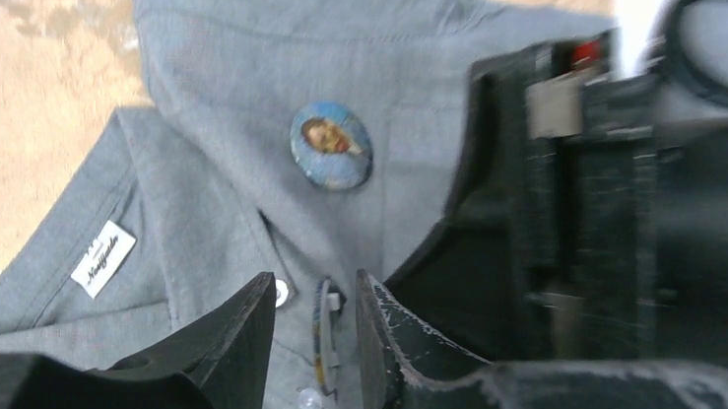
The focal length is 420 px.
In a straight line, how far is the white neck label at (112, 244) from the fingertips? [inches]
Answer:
4.7
